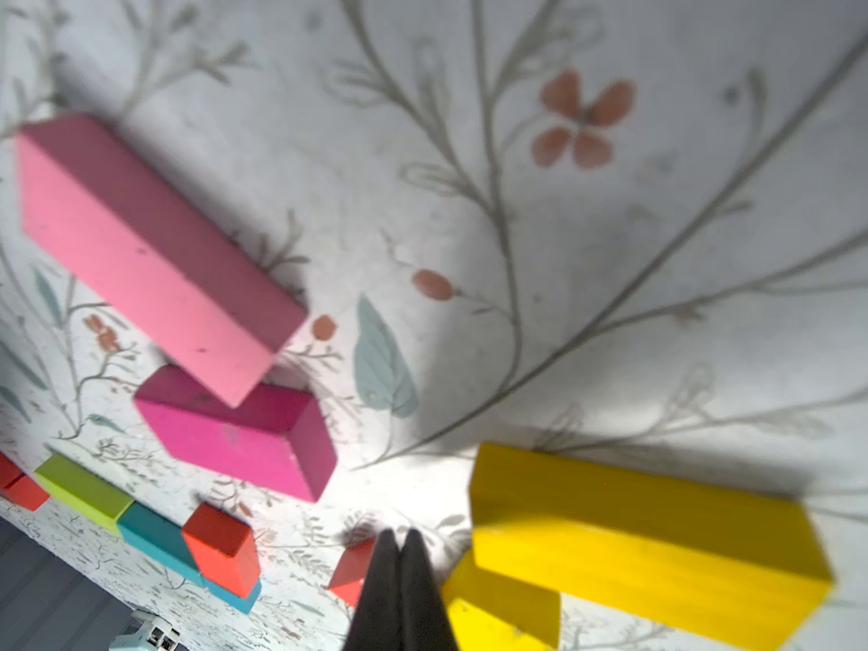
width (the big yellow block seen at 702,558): 3 cm
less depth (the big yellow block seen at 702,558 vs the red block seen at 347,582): The big yellow block
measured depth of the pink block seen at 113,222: 7 cm
